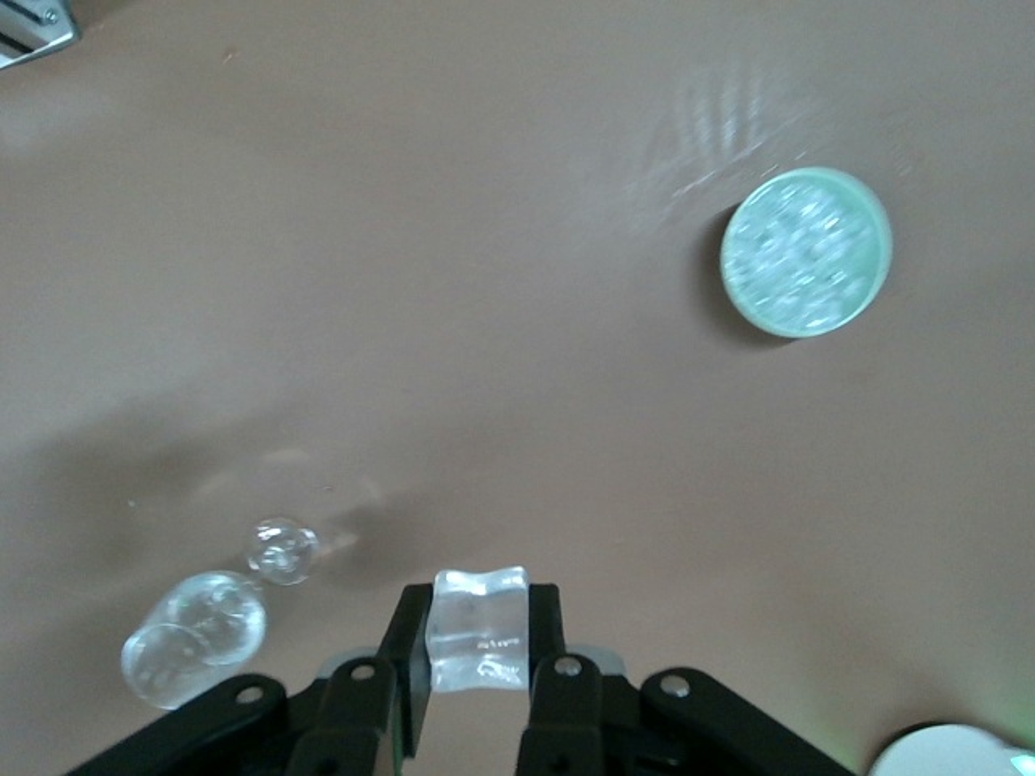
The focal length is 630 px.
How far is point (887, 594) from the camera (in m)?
0.610
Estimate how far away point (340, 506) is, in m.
0.608
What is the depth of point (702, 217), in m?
0.559
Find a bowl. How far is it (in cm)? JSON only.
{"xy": [807, 253], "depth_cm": 52.6}
